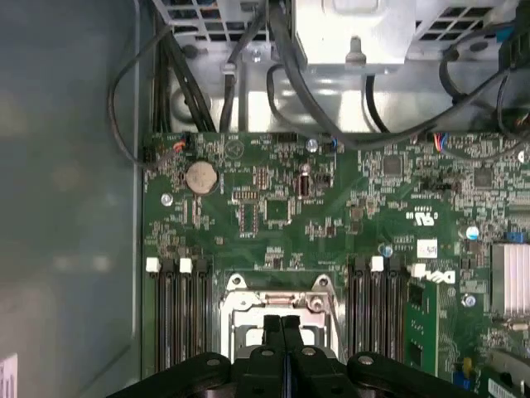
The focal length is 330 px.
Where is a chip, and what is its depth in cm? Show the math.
Pixel: (392, 161)
Edges: (392, 155), (392, 176)
Size in pixels = 176 - 155 = 21 px
Actual size ≈ 1.3 cm
Distance = focal length · actual size / size in pixels = 330 · 1.3 / 21 = 20.4 cm
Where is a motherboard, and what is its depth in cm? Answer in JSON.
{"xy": [392, 245], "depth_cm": 21.0}
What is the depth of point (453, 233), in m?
0.21
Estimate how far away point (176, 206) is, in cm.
21.5
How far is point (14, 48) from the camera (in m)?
0.11
